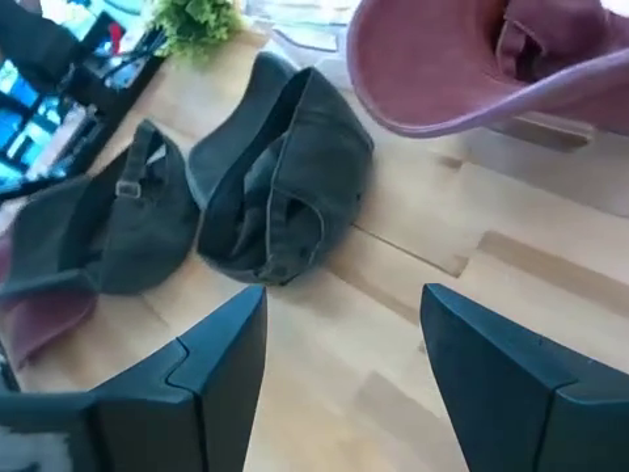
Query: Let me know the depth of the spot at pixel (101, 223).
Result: 522 mm.
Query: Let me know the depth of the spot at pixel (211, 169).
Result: 454 mm.
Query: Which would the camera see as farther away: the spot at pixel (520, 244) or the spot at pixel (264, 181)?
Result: The spot at pixel (264, 181).
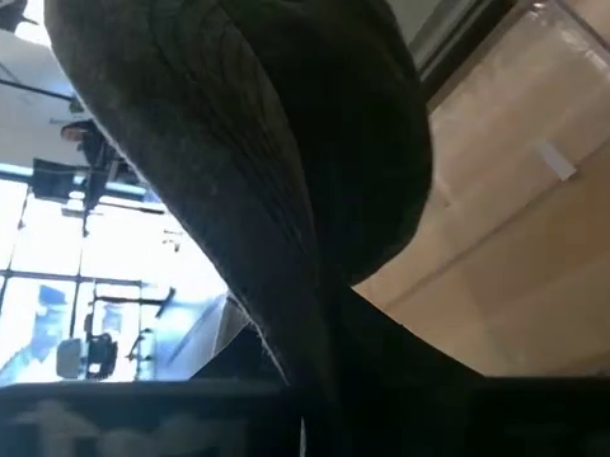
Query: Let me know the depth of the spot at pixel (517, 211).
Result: 286 mm.
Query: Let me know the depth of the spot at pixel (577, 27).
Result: 270 mm.
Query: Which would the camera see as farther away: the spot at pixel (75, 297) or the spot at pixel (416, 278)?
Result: The spot at pixel (75, 297).
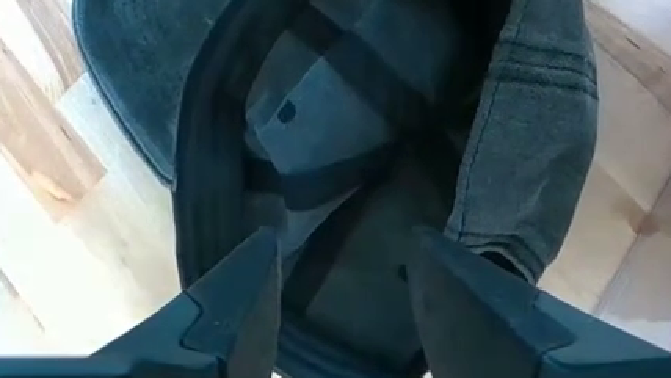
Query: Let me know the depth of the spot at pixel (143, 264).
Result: 259 mm.
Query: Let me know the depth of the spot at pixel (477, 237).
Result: 168 mm.
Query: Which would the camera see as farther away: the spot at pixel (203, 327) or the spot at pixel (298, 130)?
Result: The spot at pixel (298, 130).
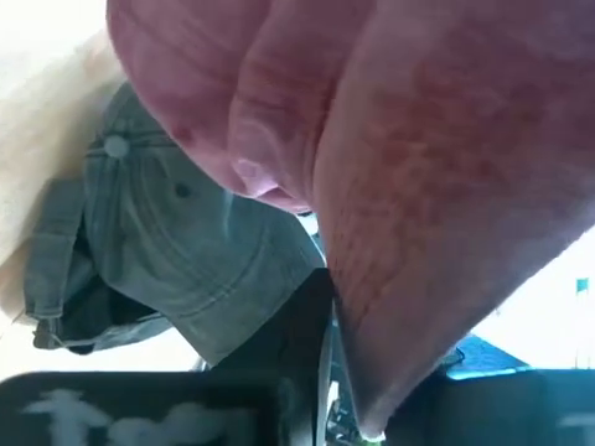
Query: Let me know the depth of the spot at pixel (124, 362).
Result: 461 mm.
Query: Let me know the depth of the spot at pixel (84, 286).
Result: 315 mm.
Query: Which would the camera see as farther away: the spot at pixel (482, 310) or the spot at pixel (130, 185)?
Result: The spot at pixel (130, 185).
